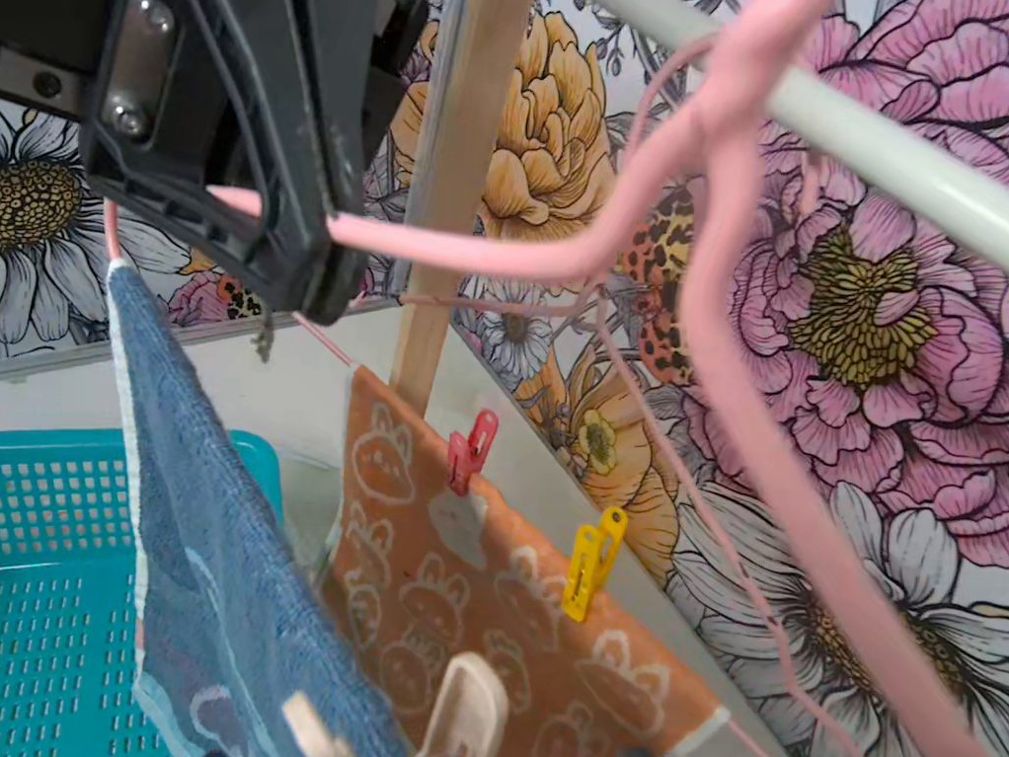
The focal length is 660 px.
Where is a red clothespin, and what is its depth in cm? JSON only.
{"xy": [468, 449], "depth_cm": 33.7}
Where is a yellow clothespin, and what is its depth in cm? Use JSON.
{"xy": [592, 564], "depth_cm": 30.7}
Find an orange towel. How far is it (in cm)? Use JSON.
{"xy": [478, 598], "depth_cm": 40.2}
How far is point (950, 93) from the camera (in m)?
0.377
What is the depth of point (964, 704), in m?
0.432
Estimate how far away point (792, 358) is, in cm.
48.7
